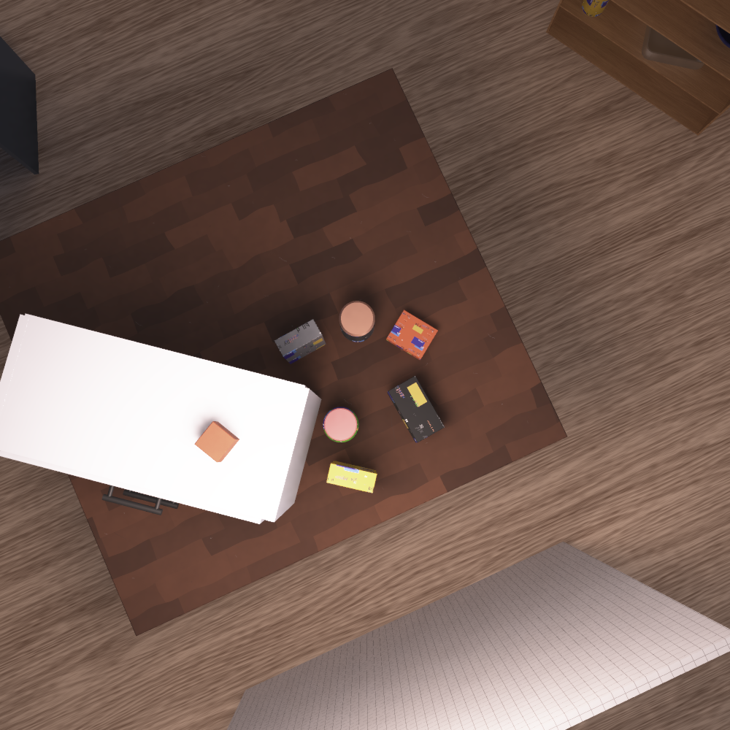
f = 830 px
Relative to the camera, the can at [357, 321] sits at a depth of 1.7 metres.
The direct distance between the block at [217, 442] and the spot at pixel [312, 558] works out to 1.2 metres.
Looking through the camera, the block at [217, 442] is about 1.3 metres away.
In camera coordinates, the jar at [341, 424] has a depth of 1.7 metres.
